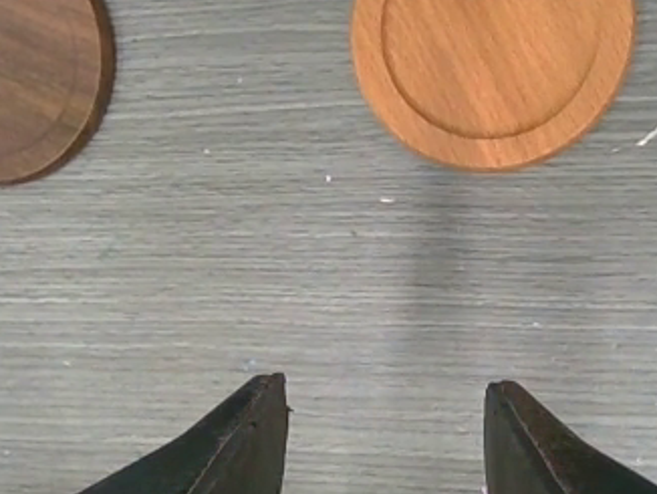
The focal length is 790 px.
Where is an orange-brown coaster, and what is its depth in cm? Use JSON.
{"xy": [492, 19], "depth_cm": 25.0}
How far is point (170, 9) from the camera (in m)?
0.275
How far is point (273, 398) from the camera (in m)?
0.134
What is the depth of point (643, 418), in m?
0.259
